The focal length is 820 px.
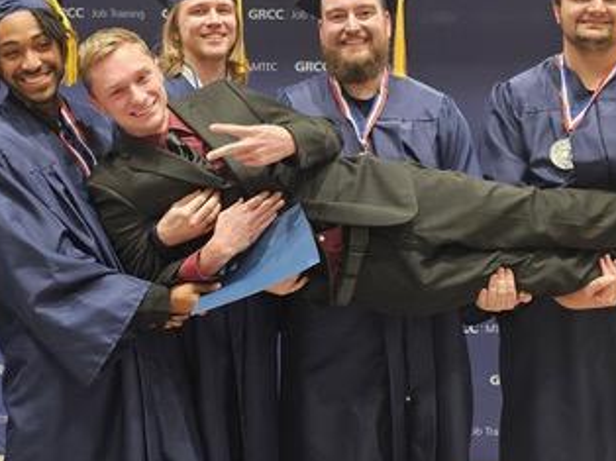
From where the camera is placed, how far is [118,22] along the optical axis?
3.31 metres

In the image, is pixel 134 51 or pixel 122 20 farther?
pixel 122 20

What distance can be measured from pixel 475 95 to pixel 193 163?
6.64ft

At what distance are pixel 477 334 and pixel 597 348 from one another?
154 cm

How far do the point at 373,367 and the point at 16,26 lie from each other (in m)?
1.18

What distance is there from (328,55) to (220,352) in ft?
2.67

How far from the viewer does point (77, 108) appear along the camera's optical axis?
204cm

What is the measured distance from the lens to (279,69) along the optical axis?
3.38 metres

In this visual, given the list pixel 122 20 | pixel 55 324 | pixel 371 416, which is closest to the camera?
pixel 55 324

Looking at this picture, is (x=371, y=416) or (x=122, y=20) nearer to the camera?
(x=371, y=416)

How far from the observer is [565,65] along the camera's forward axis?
6.98 feet

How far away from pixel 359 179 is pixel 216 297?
0.43m

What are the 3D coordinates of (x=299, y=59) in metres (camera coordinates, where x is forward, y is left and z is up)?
(3.38, 0.04, 0.71)

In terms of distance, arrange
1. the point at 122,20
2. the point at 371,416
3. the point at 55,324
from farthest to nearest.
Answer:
the point at 122,20, the point at 371,416, the point at 55,324

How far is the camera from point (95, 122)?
2.01 m

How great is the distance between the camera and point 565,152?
203cm

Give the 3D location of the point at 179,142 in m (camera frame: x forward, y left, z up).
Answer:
(1.78, 0.29, 0.20)

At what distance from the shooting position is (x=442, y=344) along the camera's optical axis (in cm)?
211

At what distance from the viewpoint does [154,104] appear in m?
1.71

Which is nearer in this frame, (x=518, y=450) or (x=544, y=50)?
(x=518, y=450)

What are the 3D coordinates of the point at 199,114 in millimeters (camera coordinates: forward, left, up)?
(1761, 238, 253)

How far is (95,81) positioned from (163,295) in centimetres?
48

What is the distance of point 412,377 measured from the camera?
2.09 meters
